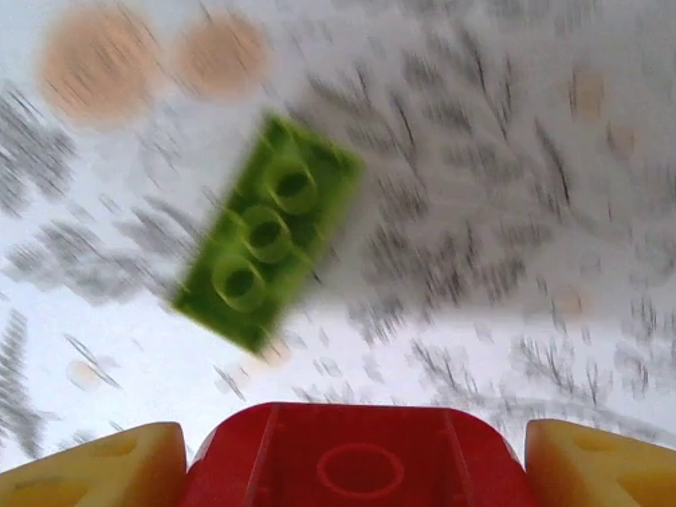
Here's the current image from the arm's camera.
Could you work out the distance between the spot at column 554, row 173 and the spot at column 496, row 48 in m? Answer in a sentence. A string stretched from the spot at column 554, row 173 to the spot at column 496, row 48 would measure 0.044 meters.
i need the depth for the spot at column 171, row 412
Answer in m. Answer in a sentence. The z-distance from the camera to the spot at column 171, row 412 is 0.174 meters.
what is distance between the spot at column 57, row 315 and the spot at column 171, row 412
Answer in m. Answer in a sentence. A straight line from the spot at column 57, row 315 to the spot at column 171, row 412 would be 0.050 meters long.
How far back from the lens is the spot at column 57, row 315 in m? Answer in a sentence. From the look of it, the spot at column 57, row 315 is 0.177 meters from the camera.
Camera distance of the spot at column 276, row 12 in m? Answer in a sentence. The camera is separated from the spot at column 276, row 12 by 0.172 meters.
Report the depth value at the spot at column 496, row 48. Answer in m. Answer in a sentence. From the viewpoint of this photo, the spot at column 496, row 48 is 0.167 meters away.
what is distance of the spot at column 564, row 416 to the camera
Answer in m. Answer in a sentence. From the lens, the spot at column 564, row 416 is about 0.165 meters away.
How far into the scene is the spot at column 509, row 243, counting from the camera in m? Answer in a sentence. Along the camera's viewing axis, the spot at column 509, row 243 is 0.166 meters out.
